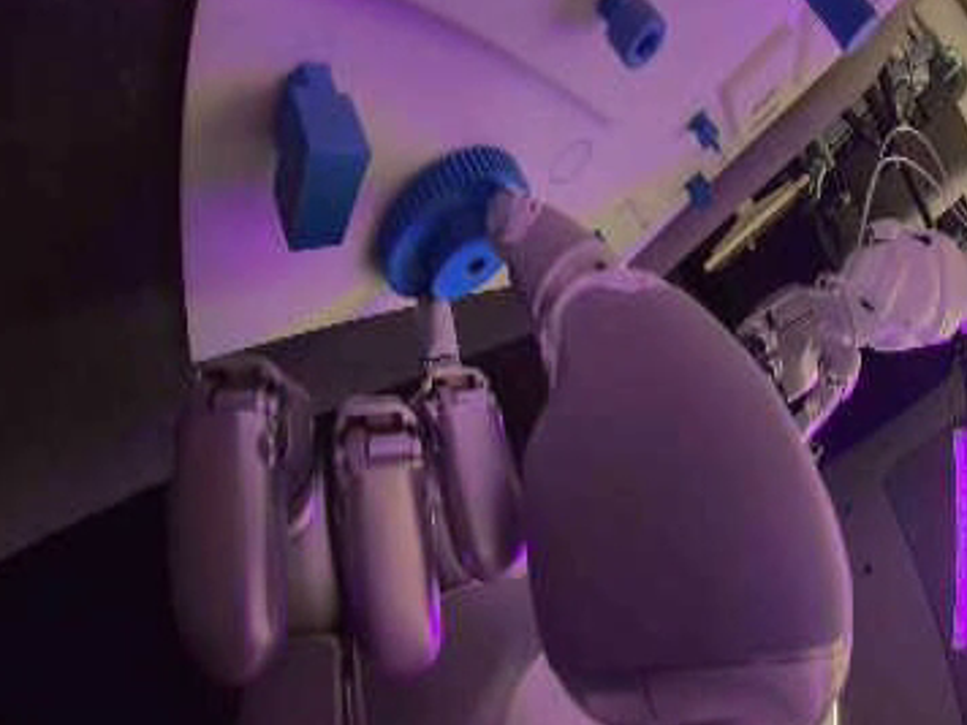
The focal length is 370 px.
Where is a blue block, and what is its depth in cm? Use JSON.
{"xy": [324, 156], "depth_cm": 5.2}
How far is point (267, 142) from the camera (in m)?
0.06
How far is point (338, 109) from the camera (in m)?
0.06
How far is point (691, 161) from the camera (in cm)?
24.9
